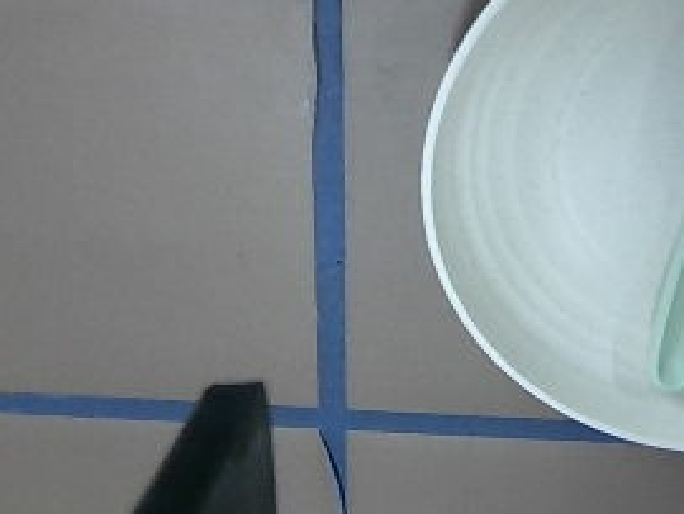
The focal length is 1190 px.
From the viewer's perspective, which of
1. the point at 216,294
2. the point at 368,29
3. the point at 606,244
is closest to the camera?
the point at 368,29

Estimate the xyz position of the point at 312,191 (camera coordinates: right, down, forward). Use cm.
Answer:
(-0.9, -2.1, 38.8)

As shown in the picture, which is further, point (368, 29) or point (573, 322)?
point (573, 322)

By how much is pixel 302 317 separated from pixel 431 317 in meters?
0.04

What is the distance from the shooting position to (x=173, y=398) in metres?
0.44

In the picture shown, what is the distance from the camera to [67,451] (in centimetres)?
46.1

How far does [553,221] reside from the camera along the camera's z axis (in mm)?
377

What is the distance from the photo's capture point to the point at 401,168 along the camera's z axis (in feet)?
1.25

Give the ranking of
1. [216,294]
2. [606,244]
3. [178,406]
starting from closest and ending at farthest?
1. [606,244]
2. [216,294]
3. [178,406]

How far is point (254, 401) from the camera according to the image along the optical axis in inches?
5.62

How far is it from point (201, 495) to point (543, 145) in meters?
0.26

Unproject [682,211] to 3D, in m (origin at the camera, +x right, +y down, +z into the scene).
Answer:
(0.109, -0.014, 0.373)

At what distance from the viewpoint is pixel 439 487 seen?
1.484 ft

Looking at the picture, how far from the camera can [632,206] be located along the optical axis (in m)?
0.37

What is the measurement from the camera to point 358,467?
45.1 centimetres

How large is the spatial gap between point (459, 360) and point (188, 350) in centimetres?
9.3

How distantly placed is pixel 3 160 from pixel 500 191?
15.7 cm

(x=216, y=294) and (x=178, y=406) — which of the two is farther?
(x=178, y=406)

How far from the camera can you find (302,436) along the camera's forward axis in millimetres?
446

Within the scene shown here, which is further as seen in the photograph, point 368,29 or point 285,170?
point 285,170

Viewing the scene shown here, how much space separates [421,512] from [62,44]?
216 millimetres

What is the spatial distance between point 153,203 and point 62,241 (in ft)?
0.11

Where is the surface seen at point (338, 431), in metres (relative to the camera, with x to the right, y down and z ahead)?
(0.000, 0.062, 0.443)
